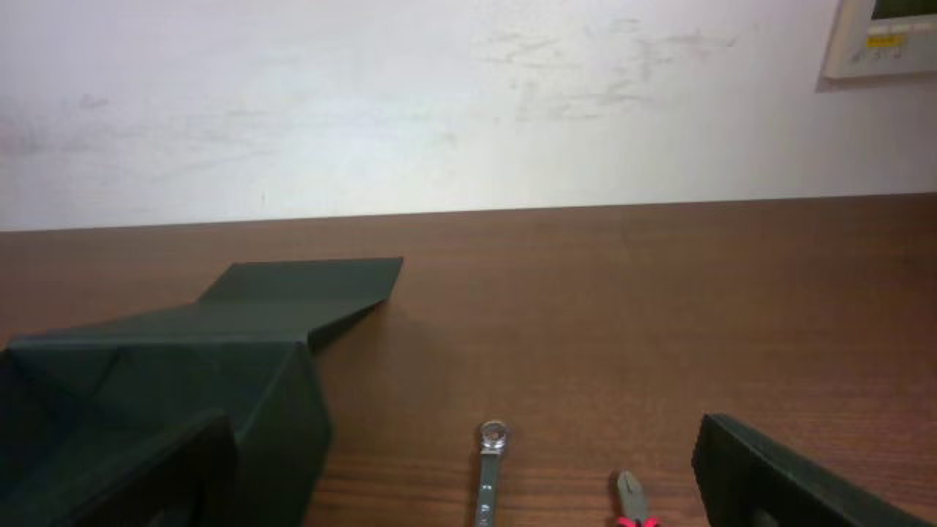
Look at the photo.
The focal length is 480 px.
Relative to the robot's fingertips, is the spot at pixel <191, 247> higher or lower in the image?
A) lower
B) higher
B)
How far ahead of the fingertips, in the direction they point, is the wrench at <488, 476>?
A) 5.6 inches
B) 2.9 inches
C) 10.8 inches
A)
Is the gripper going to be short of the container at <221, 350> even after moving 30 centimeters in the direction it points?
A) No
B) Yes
A)
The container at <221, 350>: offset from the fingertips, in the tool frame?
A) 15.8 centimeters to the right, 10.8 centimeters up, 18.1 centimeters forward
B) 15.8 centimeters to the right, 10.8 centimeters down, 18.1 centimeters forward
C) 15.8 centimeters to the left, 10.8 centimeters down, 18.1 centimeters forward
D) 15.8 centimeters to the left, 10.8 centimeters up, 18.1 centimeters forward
C)
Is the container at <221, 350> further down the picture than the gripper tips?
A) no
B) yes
A)
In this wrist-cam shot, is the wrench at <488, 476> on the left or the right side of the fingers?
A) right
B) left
A)
